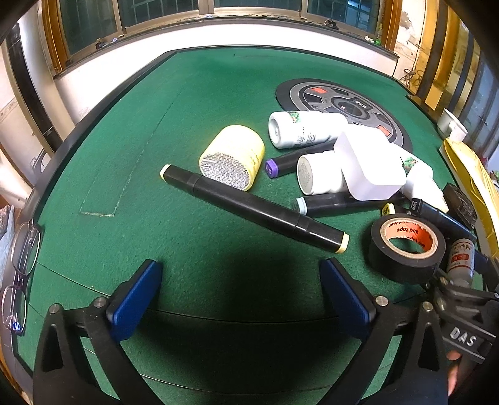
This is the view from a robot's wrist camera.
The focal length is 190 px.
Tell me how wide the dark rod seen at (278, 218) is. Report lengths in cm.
1.6 cm.

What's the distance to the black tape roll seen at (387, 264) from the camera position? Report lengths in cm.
8.2 cm.

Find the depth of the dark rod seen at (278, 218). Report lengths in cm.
11.4 cm.

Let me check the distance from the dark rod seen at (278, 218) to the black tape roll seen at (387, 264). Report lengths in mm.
73 mm.

